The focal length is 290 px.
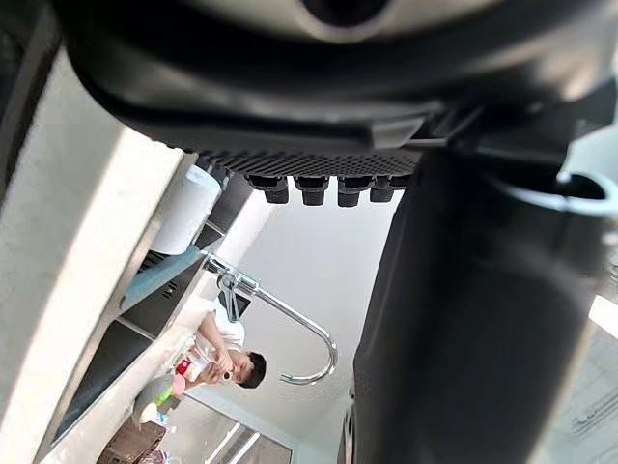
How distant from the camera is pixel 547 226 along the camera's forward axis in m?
0.04

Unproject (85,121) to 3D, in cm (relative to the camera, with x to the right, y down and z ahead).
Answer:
(-14.1, -7.5, 17.1)

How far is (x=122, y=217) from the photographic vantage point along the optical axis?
0.794 ft

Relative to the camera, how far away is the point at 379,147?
0.180 feet

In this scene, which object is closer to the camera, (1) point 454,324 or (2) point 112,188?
(1) point 454,324

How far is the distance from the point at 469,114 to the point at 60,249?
0.26 meters

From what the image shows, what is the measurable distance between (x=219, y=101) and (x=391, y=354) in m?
0.06

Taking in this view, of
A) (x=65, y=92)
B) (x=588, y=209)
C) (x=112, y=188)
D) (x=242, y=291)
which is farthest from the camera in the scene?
(x=242, y=291)

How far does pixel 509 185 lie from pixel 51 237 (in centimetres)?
26.2

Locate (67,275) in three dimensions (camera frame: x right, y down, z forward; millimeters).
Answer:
(-193, 21, 219)

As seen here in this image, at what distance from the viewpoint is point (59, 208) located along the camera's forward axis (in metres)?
0.19

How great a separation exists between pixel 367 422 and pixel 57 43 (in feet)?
0.80

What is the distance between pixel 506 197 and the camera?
4.4 cm

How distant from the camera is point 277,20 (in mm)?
39

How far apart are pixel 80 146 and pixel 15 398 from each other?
0.25m

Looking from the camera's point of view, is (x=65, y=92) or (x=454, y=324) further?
(x=65, y=92)

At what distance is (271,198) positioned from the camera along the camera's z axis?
5.74 inches

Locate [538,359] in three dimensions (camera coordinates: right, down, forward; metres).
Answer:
(0.038, 0.020, 0.050)

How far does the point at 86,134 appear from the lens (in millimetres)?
174

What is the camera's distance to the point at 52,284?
8.30 inches

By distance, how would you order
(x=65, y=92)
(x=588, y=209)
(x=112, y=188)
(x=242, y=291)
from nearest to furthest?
(x=588, y=209) < (x=65, y=92) < (x=112, y=188) < (x=242, y=291)

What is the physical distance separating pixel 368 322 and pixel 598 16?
0.07 m

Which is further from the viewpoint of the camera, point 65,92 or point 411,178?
point 65,92
